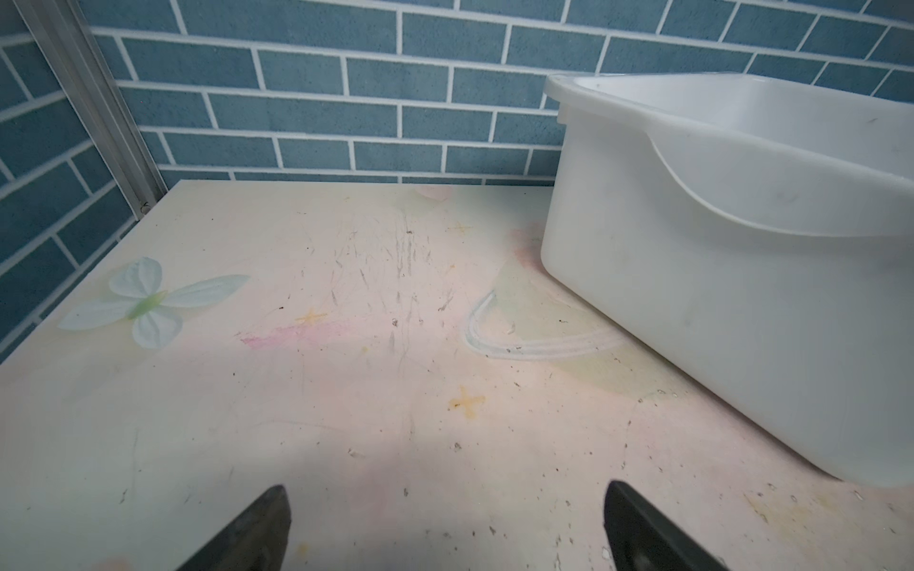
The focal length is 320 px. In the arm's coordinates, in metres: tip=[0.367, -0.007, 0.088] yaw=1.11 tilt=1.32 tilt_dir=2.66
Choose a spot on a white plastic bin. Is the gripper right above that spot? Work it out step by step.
White plastic bin: pixel (731, 222)
Going straight down, the gripper lands: below the picture
Error right in the picture: about 0.152 m
Error up in the picture: about 0.119 m
Picture right, in the arm's axes = (cos(yaw), sin(yaw)) = (cos(1.11), sin(1.11)) = (0.445, 0.896)
Picture up, in the arm's axes = (-sin(yaw), cos(yaw)) = (-0.896, 0.445)
Move = error right * picture right + error up * picture up = 0.152 * (0.445, 0.896) + 0.119 * (-0.896, 0.445) = (-0.039, 0.189) m
New position = tip + move = (0.367, -0.007) + (-0.039, 0.189) = (0.328, 0.182) m
Distance to move = sqrt((-0.039)^2 + 0.189^2) = 0.193 m
Lined up (within 0.02 m)? 0.193 >= 0.02, so no
